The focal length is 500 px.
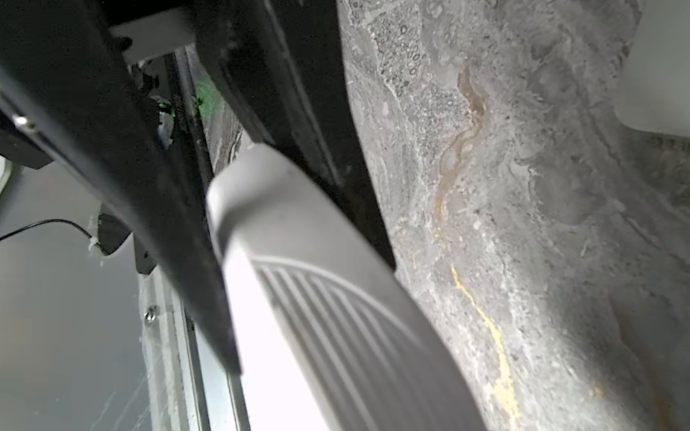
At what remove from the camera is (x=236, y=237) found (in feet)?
0.27

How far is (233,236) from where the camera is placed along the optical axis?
8.4cm

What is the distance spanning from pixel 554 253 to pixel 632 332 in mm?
34

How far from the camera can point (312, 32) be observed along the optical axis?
8.9 centimetres

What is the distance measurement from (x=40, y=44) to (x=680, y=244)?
166 mm

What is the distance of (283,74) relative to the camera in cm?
9.1

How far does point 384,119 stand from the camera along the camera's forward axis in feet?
0.82

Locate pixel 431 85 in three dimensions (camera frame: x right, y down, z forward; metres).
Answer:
(0.042, -0.058, 0.233)

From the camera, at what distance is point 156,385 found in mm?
320

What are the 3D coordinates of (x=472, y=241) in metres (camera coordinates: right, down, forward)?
(0.052, 0.009, 0.198)

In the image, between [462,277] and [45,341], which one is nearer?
[462,277]

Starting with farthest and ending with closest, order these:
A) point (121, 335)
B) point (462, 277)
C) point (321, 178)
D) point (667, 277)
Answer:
point (121, 335) > point (462, 277) > point (667, 277) > point (321, 178)

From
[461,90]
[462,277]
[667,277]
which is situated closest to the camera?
[667,277]

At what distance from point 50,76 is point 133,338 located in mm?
318

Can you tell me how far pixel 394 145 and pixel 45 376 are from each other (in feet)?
1.21

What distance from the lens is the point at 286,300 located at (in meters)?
0.07

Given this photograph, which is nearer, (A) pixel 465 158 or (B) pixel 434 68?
(A) pixel 465 158

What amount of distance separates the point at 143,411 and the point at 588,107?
298mm

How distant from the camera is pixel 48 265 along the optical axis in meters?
0.51

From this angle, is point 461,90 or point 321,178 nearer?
point 321,178

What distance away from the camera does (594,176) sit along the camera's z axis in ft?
0.56

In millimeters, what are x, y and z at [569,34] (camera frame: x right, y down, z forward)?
(89, -67, 188)

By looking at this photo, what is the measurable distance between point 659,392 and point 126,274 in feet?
1.16
